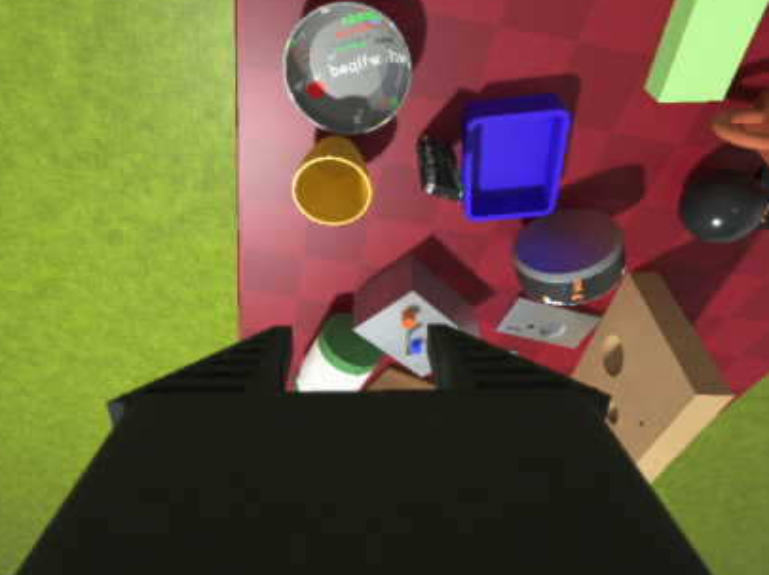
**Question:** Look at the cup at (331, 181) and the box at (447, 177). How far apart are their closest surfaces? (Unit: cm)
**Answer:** 4 centimeters

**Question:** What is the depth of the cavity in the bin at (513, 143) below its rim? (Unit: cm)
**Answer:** 2 centimeters

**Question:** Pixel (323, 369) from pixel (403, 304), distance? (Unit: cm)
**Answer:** 11 centimeters

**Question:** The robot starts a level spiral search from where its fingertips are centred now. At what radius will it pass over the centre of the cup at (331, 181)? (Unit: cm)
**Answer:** 9 centimeters

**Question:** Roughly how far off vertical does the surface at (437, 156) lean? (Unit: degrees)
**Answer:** 0 degrees

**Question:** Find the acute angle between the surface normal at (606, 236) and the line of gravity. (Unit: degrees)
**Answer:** 90 degrees

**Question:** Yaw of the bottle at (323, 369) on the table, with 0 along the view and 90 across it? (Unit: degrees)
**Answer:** 26 degrees

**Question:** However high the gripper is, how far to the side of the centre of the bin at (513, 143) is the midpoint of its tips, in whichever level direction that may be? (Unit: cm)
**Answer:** 13 centimeters

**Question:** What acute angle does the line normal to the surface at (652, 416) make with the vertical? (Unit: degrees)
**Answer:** 90 degrees

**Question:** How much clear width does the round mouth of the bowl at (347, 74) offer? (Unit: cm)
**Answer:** 8 centimeters

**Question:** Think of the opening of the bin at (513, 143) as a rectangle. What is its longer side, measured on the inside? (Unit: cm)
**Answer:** 8 centimeters

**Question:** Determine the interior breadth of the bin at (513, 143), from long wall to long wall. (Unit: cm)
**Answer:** 6 centimeters

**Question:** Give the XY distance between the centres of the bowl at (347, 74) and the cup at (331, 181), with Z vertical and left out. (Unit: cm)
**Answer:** 8 centimeters

